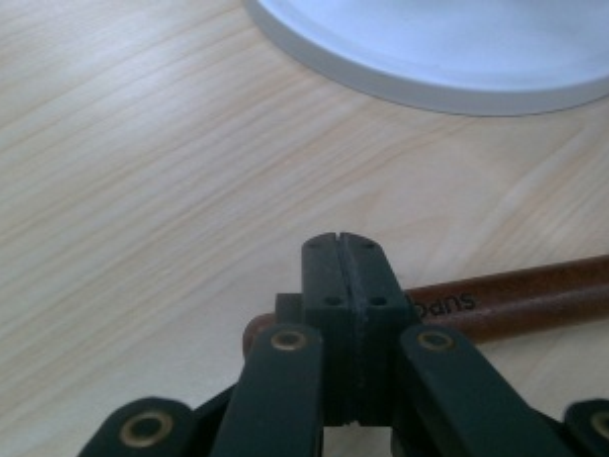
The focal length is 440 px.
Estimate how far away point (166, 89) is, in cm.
17.4
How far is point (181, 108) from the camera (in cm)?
17.0
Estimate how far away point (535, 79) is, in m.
0.162
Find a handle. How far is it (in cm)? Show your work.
Location: (575, 294)
Edges: (557, 265), (567, 325)
Span in pixels = sqrt((567 - 557)**2 + (325 - 265)**2) = 61 px
Physical span ~ 1.7 cm
Depth = focal length * physical span / span in pixels = 440 * 1.7 / 61 = 12.3 cm
